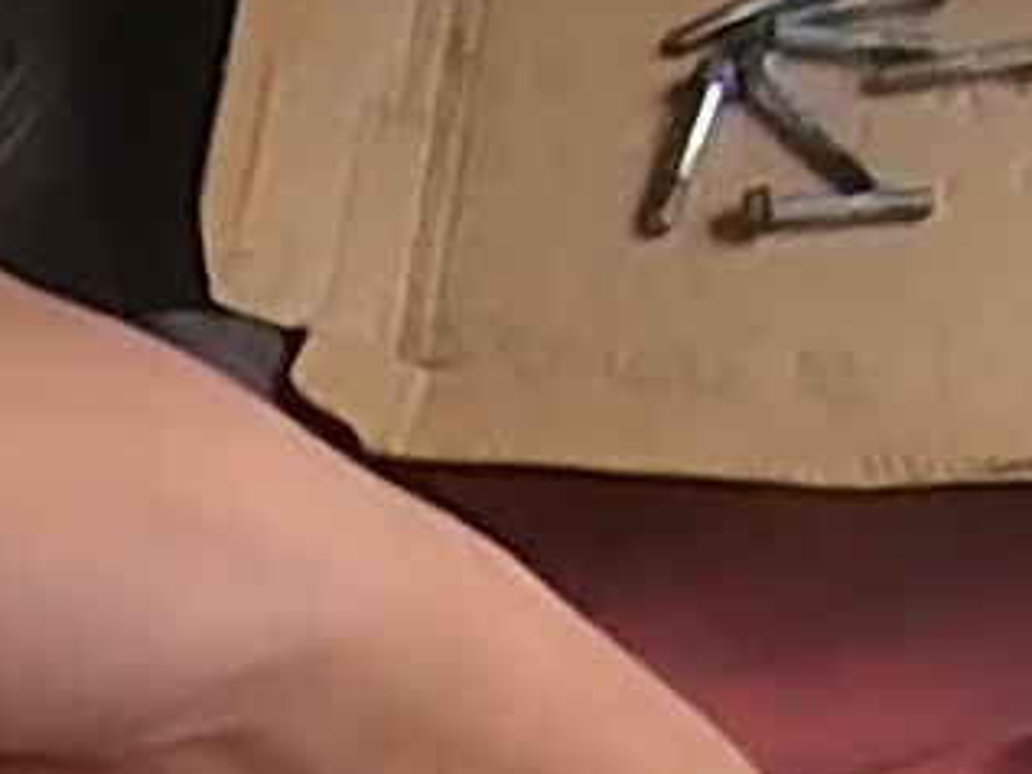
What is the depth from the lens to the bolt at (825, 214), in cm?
52.8
